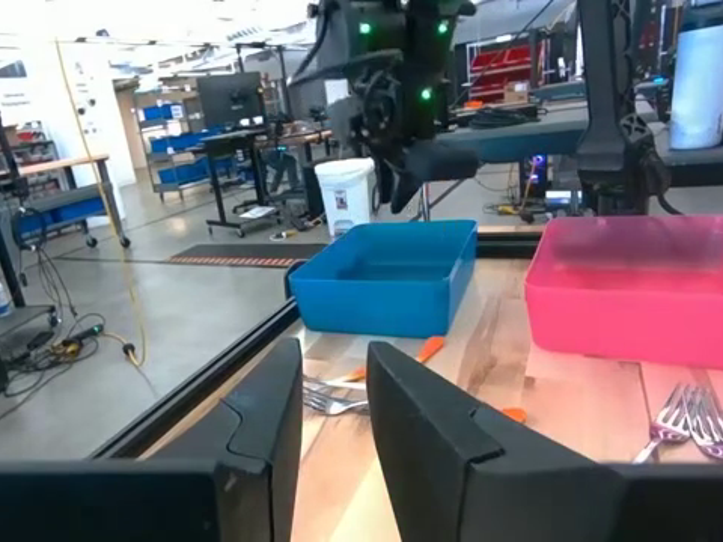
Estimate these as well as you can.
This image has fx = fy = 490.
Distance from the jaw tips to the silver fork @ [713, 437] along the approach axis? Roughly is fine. 174 millimetres
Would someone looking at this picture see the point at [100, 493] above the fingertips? no
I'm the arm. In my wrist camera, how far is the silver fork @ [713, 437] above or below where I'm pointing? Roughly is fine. down: 158 millimetres
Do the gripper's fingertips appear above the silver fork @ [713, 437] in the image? yes
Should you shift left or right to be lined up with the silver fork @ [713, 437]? right
